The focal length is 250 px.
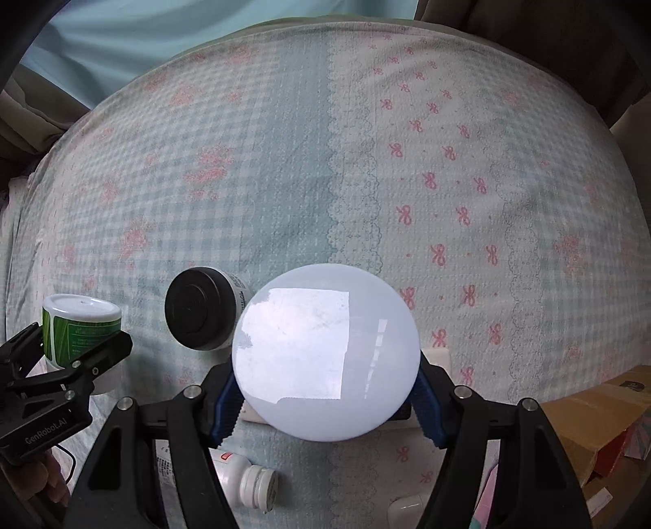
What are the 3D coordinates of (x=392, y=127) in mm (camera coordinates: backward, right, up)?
(-186, 59, 132)

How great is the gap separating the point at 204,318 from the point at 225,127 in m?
0.190

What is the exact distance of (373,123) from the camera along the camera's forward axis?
18.9cm

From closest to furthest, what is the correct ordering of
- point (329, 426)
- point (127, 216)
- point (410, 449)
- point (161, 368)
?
point (329, 426) < point (410, 449) < point (161, 368) < point (127, 216)

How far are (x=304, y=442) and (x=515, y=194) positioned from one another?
0.884ft

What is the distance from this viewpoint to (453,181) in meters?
0.174

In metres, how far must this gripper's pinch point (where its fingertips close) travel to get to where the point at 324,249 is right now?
0.074

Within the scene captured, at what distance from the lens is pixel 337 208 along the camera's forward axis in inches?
7.07

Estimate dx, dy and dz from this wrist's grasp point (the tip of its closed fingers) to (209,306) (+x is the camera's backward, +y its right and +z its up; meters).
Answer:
(-0.004, -0.068, 0.020)

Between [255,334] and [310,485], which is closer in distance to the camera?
[255,334]

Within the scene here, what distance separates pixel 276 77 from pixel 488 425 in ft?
1.078

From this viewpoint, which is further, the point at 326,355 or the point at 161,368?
the point at 161,368

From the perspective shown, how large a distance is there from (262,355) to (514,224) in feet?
0.690

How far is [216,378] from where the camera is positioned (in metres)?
0.083

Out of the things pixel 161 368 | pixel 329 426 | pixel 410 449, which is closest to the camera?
pixel 329 426

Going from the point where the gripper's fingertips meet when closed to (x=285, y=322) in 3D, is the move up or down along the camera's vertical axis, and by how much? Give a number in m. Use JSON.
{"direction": "up", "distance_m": 0.020}

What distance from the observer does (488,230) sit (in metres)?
0.164

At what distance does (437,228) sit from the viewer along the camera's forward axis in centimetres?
17.0

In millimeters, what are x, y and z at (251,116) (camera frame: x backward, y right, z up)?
(-202, -74, 160)

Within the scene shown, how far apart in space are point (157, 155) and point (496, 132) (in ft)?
1.201

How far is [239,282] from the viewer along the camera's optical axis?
0.158 metres

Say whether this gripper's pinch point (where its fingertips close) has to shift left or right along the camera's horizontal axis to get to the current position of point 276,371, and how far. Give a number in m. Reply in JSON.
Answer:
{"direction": "left", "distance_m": 0.018}

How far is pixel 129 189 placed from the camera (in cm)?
20.5

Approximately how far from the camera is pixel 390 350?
82 millimetres

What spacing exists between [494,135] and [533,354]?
8.23 inches

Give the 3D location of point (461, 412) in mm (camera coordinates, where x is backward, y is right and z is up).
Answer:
(-65, 45, -45)

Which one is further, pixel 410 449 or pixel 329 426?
pixel 410 449
